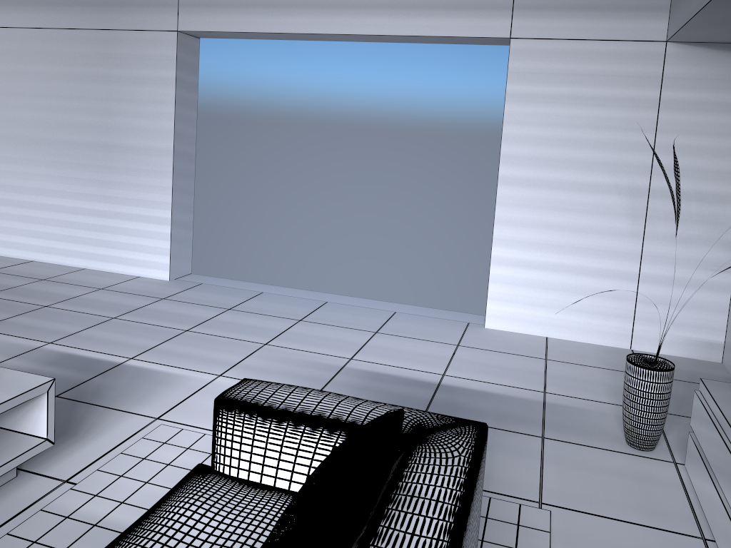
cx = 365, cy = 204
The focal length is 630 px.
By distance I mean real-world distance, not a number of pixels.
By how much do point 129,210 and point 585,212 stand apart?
3.95 m

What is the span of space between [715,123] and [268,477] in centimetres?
385

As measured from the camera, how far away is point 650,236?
4521 mm

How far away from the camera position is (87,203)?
5.90 meters

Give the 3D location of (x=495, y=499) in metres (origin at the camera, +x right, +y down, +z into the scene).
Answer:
(0.53, 1.20, 2.57)

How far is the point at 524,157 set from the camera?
4.72m

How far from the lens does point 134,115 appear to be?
5668 mm

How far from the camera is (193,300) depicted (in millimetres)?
5135

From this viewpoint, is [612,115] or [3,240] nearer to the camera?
[612,115]

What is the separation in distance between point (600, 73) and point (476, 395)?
2.47 m

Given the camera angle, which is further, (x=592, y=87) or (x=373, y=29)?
(x=373, y=29)

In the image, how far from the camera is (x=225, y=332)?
4.41 meters

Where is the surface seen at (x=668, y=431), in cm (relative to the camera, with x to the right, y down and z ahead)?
(159, 119, 331)

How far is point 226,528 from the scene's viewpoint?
5.91ft

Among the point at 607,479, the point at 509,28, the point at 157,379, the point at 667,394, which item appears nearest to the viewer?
the point at 607,479

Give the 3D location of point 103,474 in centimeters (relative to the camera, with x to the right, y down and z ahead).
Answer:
(-107, 110, 256)

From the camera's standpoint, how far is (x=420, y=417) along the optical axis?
2026mm

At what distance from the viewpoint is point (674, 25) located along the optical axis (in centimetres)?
414

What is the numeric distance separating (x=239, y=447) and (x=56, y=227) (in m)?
4.75

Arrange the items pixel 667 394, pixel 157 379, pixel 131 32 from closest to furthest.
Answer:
pixel 667 394 < pixel 157 379 < pixel 131 32

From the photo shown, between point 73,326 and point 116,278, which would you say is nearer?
point 73,326

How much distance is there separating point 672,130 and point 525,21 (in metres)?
1.30

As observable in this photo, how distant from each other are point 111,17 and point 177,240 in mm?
2090
